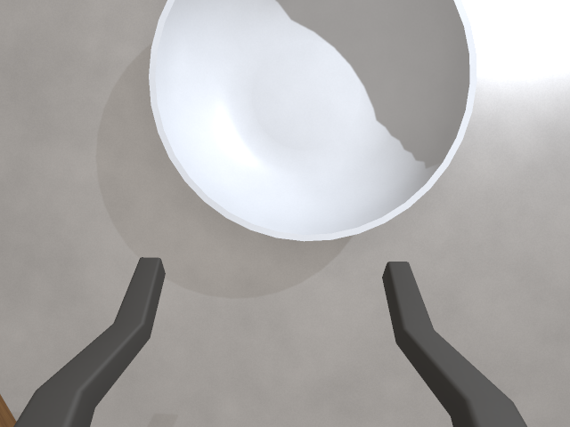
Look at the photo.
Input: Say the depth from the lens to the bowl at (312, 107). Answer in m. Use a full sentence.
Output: The distance from the camera to the bowl at (312, 107) is 0.223 metres.
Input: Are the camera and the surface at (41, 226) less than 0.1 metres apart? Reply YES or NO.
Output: NO
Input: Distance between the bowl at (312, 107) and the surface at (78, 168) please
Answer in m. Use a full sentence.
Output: Between the bowl at (312, 107) and the surface at (78, 168), the distance is 0.135 metres.
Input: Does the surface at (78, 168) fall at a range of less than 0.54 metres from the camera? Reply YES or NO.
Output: YES
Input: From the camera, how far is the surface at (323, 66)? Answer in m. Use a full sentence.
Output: The picture puts the surface at (323, 66) at a depth of 0.221 metres.
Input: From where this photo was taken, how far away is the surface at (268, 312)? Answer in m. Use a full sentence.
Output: The surface at (268, 312) lies at roughly 0.237 metres from the camera.
